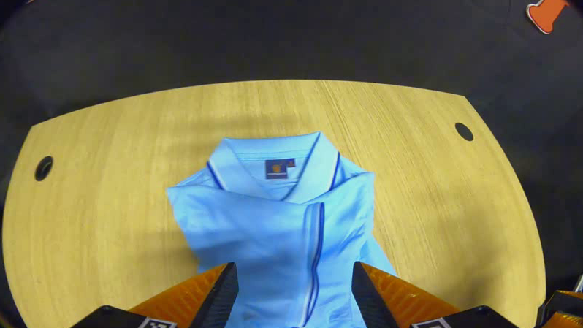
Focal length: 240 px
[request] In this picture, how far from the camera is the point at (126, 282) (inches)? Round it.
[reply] 8 inches
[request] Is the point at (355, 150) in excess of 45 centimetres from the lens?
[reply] no
